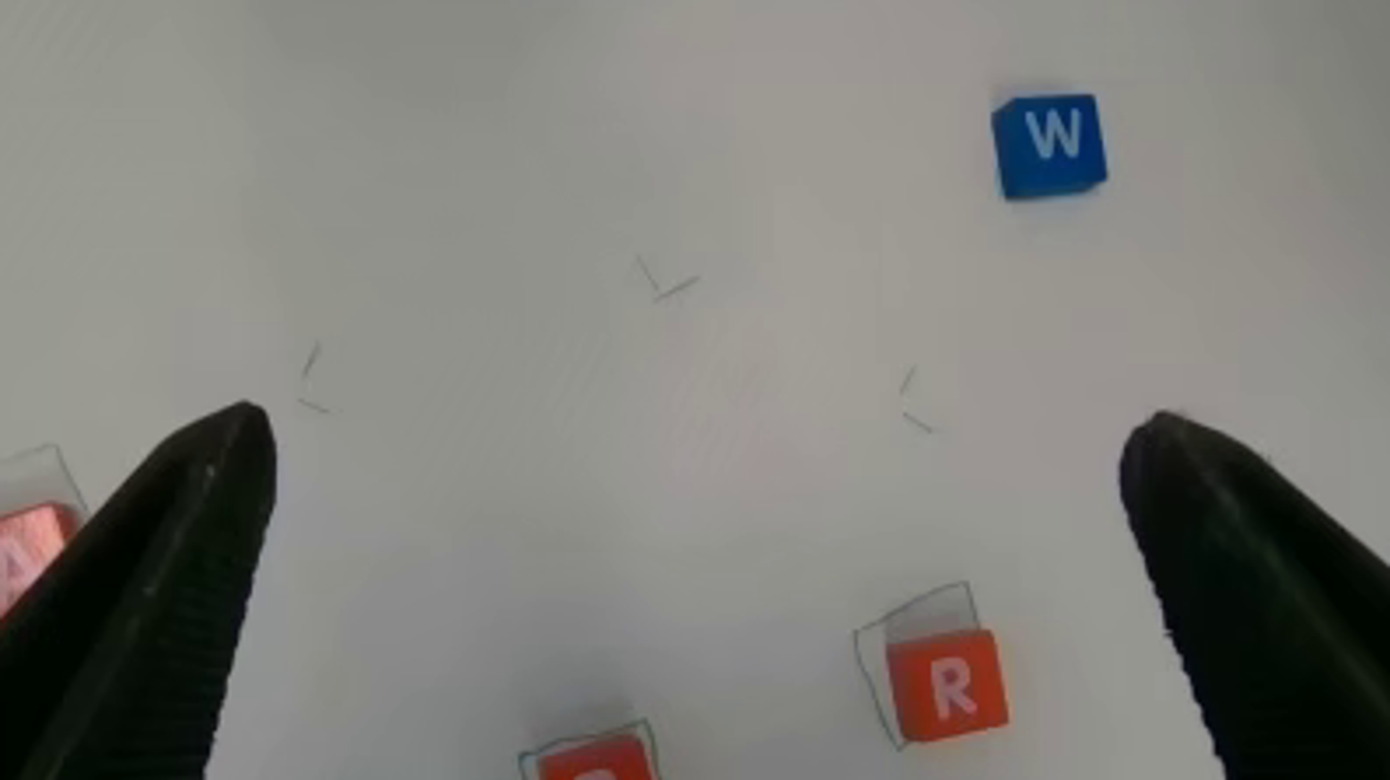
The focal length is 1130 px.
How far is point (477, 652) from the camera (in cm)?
32.9
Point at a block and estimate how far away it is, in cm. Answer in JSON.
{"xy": [1048, 127], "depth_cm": 36.0}
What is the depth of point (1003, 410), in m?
0.366
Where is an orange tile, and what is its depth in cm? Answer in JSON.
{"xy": [947, 676], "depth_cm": 33.9}
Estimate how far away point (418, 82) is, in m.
0.339
